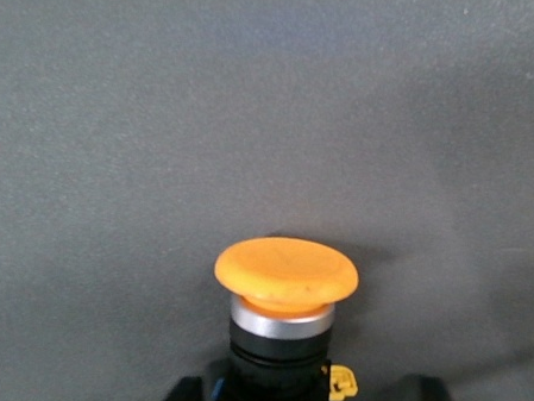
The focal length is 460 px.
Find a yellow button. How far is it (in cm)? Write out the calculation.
Location: (288, 277)
Edge pixels: (217, 277), (357, 277)
Size in pixels = 357 - 217 = 140 px
Real size ~ 3.9 cm
Depth = focal length * real size / size in pixels = 460 * 3.9 / 140 = 12.8 cm
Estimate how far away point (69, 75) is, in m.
0.133
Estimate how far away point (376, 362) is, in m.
0.156
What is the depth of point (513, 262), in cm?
14.7
